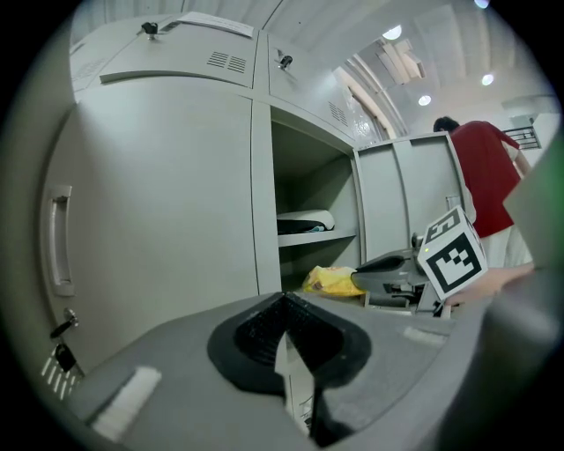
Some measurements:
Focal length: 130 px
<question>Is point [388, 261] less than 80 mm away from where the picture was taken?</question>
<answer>no</answer>
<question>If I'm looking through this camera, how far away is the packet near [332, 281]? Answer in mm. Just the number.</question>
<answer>201</answer>
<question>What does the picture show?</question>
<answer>A fisheye view of grey lockers, one standing open, with a gripper bearing a black-and-white marker cube near a yellow item and a person in red on the right.</answer>
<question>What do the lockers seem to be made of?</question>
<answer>Painted metal</answer>
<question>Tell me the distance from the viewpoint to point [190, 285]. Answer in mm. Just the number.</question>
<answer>104</answer>
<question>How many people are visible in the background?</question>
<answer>There is one person in the background.</answer>
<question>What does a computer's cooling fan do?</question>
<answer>It moves air through the computer to keep its parts from overheating.</answer>
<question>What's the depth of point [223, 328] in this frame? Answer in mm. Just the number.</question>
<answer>56</answer>
